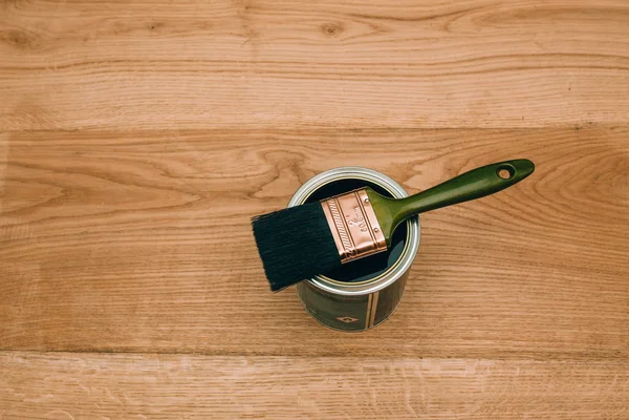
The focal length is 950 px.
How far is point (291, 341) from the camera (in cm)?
84.9
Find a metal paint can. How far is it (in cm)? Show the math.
Pixel: (362, 276)
Endpoints: (358, 329), (360, 167)
Size in pixels = sqrt((360 - 358)^2 + (329 - 167)^2) = 162 px
Physical size ≈ 13.1 cm
Distance from the camera = focal length * physical size / size in pixels = 950 * 13.1 / 162 = 76.8 cm
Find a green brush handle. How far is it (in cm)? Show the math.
Pixel: (453, 192)
Endpoints: (380, 217), (533, 163)
Size in pixels = sqrt((533 - 380)^2 + (217 - 163)^2) = 162 px
Physical size ≈ 12.8 cm
Distance from the camera = focal length * physical size / size in pixels = 950 * 12.8 / 162 = 75.1 cm
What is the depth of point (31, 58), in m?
0.974
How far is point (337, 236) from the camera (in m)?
0.745
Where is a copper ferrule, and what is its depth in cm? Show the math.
Pixel: (353, 225)
Endpoints: (340, 195), (367, 255)
Size in pixels = sqrt((367 - 340)^2 + (255 - 195)^2) = 66 px
Physical size ≈ 5.2 cm
Distance from the camera = focal length * physical size / size in pixels = 950 * 5.2 / 66 = 74.8 cm
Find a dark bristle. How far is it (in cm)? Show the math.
Pixel: (295, 245)
Endpoints: (260, 256), (330, 232)
Size in pixels = sqrt((330 - 260)^2 + (256 - 232)^2) = 74 px
Physical size ≈ 5.8 cm
Distance from the camera = focal length * physical size / size in pixels = 950 * 5.8 / 74 = 74.5 cm
